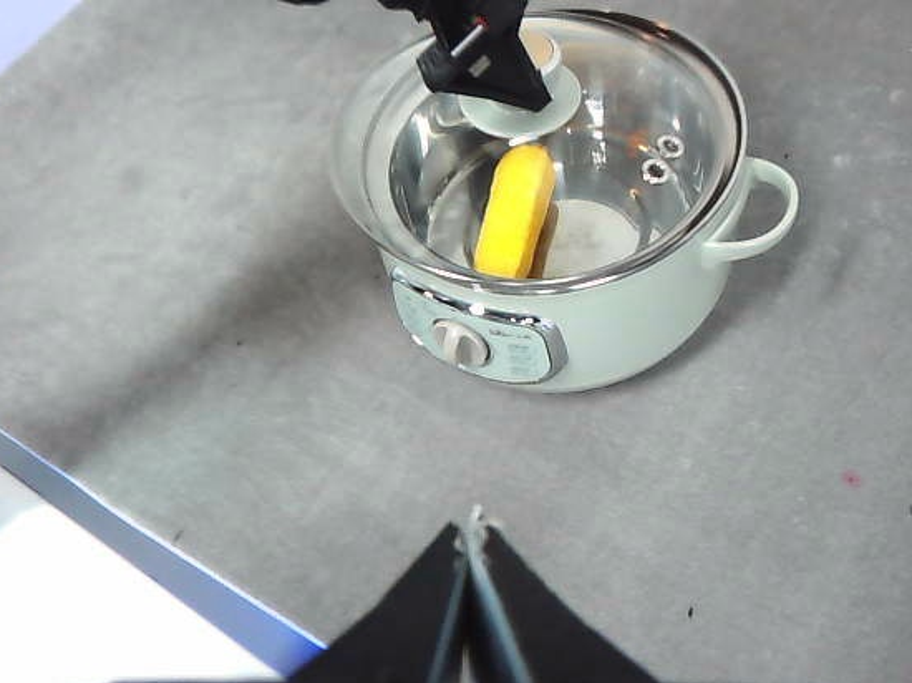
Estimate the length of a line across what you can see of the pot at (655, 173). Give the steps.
Actual size ≈ 23.4 cm
Edges: (390, 276), (741, 100)
Size in pixels = √((741 − 390)² + (276 − 100)²) = 393 px
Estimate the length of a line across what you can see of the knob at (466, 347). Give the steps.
Actual size ≈ 3.7 cm
Edges: (434, 331), (486, 357)
Size in pixels = √((486 − 434)² + (357 − 331)²) = 58 px
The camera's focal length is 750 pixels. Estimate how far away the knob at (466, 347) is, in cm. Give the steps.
Distance = focal length × actual size ÷ size in pixels = 750 × 3.7 ÷ 58 = 47.8 cm
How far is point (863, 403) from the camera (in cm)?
48.9
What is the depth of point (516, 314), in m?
0.427
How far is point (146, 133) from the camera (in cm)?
73.0
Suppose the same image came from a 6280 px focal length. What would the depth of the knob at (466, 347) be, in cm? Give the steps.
Distance = focal length × actual size ÷ size in pixels = 6280 × 3.7 ÷ 58 = 400.6 cm
